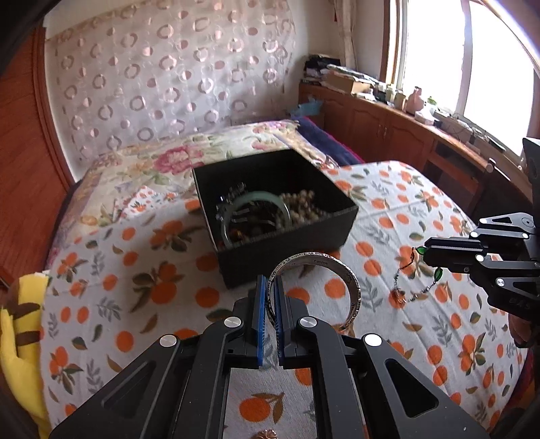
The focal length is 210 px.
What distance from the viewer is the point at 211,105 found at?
1638 millimetres

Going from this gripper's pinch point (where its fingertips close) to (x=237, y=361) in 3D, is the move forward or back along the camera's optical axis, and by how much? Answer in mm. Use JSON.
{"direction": "back", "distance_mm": 65}

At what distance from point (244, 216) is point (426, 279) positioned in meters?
0.218

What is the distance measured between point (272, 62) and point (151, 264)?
2.108m

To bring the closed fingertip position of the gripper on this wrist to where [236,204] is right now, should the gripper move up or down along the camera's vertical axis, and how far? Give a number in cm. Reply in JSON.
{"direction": "up", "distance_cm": 6.1}

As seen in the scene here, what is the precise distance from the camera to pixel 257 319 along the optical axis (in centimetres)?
8.2

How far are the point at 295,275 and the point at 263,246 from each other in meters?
0.056

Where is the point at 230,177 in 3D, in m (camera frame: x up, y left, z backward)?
(0.062, 0.047, -0.237)

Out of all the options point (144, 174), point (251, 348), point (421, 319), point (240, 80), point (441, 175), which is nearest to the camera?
point (251, 348)

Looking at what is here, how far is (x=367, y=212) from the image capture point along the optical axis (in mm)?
250

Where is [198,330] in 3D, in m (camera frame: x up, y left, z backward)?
(-0.082, 0.059, -0.149)

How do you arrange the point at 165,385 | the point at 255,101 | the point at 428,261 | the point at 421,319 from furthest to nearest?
the point at 255,101
the point at 421,319
the point at 428,261
the point at 165,385

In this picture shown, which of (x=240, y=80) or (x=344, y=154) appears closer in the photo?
(x=344, y=154)

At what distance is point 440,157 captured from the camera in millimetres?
858

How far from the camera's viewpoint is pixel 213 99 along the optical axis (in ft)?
5.273

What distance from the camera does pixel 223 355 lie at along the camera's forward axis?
2.42 inches

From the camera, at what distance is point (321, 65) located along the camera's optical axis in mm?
1478

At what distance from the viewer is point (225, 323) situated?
7.7 centimetres

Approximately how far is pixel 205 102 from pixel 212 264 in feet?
6.339

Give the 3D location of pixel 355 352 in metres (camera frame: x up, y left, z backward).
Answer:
(-0.048, -0.033, -0.065)

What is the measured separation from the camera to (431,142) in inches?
34.54

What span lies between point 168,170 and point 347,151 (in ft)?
2.924

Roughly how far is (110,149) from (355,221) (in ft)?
7.018

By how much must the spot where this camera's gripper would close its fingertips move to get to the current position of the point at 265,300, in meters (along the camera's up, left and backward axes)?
(-0.005, 0.002, 0.018)

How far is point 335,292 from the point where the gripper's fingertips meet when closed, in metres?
0.078

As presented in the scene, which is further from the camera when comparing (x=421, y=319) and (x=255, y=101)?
(x=255, y=101)
